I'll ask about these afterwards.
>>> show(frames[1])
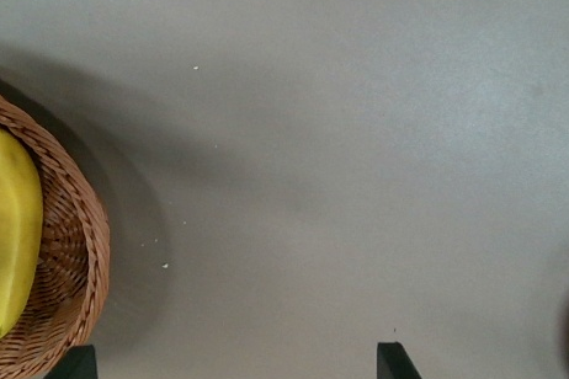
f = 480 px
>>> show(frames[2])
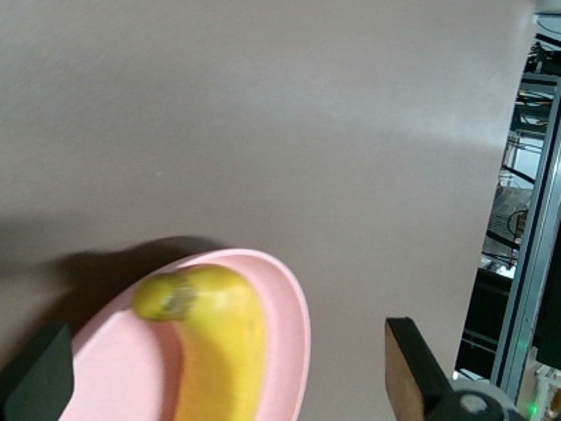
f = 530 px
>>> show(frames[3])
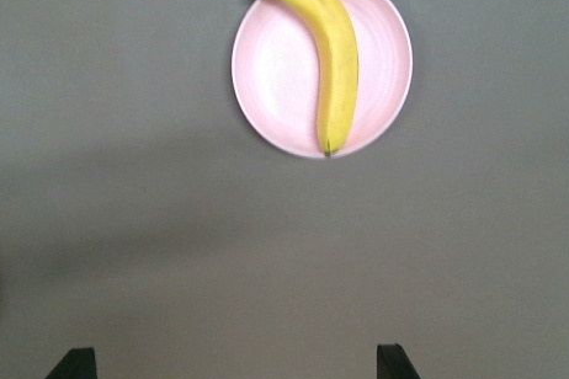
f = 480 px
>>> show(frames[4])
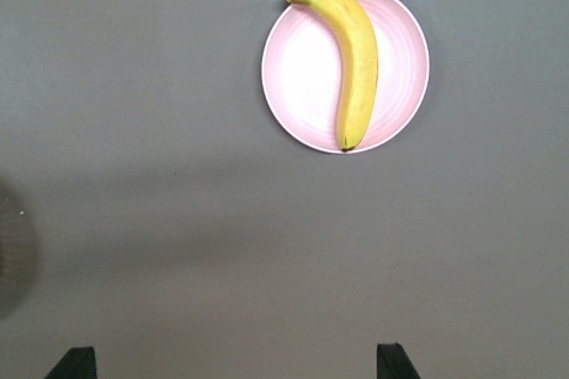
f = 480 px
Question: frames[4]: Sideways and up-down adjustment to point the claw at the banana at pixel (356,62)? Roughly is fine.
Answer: 114 mm right and 149 mm up.

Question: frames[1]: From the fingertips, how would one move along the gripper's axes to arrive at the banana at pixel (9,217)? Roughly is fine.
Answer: 199 mm left, 4 mm up and 225 mm forward.

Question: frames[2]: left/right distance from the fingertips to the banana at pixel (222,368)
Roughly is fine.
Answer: 7 mm left.

